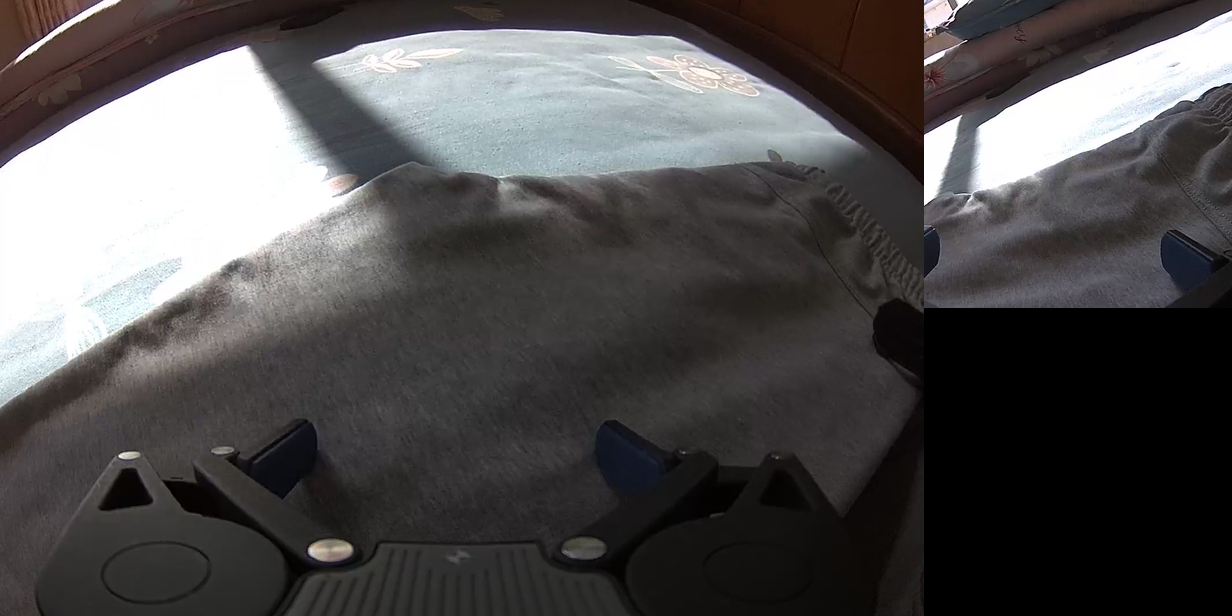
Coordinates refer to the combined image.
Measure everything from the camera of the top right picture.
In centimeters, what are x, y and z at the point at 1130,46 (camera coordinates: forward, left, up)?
(71.9, -11.6, 23.2)

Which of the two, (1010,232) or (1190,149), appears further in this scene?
(1010,232)

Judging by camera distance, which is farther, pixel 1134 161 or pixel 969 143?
pixel 969 143

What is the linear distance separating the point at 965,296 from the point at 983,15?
956 millimetres

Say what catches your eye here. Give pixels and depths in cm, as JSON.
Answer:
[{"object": "pants", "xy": [1087, 232], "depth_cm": 21.1}]

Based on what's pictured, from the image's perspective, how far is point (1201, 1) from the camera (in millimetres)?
910

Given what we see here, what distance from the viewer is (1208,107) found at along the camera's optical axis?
0.753 feet

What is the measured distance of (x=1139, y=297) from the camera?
0.490ft

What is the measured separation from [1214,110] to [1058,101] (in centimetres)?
36.4

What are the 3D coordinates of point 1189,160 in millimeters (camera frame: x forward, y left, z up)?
(207, -69, -4)

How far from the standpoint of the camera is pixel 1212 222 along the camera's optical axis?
0.550 feet

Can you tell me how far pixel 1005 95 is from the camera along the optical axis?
2.870 feet

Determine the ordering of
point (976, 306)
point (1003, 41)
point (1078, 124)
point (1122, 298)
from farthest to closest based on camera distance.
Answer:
point (1003, 41) > point (1078, 124) > point (976, 306) > point (1122, 298)

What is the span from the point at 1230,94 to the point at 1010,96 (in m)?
0.652

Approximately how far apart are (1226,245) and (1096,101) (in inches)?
13.57

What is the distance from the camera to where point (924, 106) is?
1.079m

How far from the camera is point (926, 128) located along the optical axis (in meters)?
0.974

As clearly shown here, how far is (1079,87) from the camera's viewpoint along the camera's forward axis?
1.916 feet
